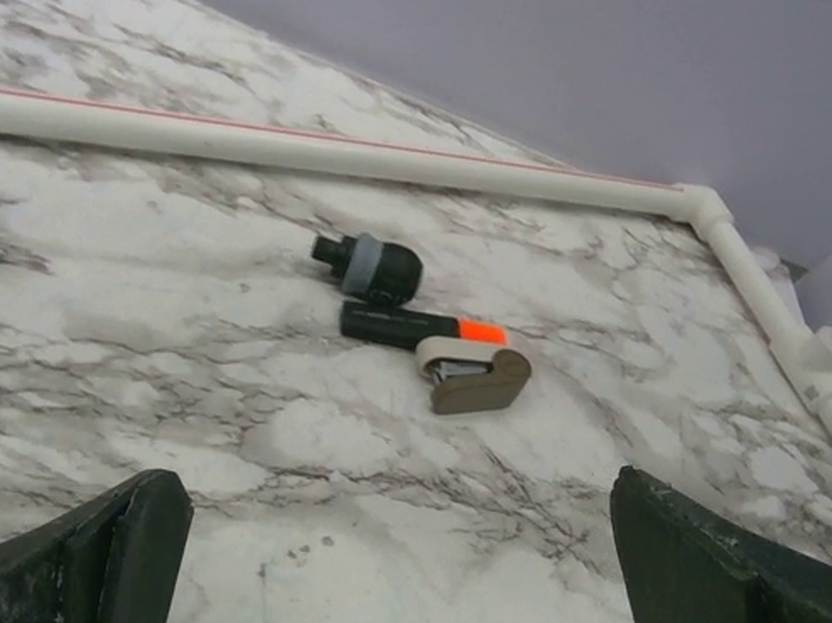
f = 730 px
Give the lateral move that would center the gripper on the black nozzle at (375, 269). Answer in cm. Around 2.3cm to the left.
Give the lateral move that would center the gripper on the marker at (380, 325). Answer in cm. Around 2.0cm to the left.
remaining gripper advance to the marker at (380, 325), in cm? 23.1cm forward.
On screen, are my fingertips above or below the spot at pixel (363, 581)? The fingertips appear above the spot at pixel (363, 581) in the camera image.
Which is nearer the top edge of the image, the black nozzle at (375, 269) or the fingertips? The black nozzle at (375, 269) is nearer the top of the image than the fingertips.
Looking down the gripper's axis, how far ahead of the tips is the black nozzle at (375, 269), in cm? About 25.8cm.
